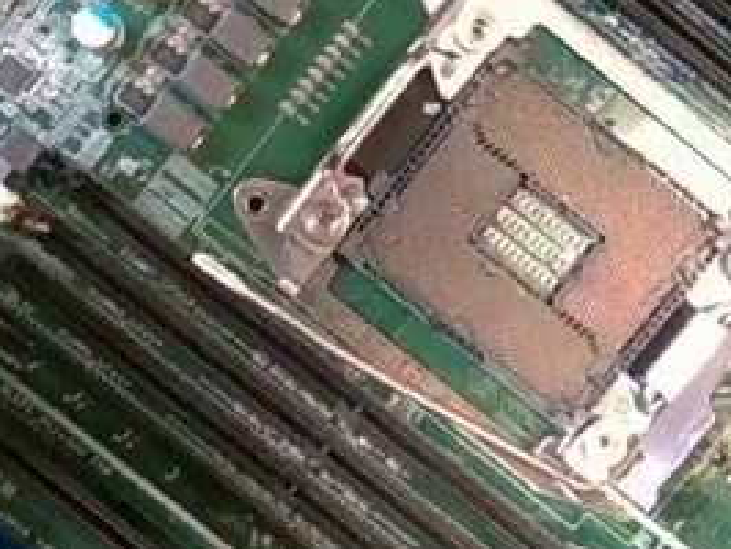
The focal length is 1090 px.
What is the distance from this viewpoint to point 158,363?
0.692ft

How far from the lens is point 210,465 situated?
0.21 meters

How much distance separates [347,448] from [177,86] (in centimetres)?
7.9

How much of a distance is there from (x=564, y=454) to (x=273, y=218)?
0.240 feet

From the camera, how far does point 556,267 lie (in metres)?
0.22

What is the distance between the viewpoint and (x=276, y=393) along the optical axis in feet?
0.70

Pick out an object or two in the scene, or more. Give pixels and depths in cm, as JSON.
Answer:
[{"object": "open CPU socket", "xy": [534, 209], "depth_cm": 21.7}]

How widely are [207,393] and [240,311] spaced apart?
0.02m

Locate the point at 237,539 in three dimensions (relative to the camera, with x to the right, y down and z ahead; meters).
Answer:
(-0.026, 0.053, 0.213)

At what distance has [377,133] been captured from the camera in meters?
0.21

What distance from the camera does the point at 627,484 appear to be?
0.21 m

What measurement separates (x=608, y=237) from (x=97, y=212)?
0.326ft

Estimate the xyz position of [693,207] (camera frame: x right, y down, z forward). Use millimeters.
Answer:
(63, -13, 219)

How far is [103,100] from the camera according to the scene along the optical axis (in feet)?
0.69

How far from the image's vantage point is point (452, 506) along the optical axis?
0.719 ft
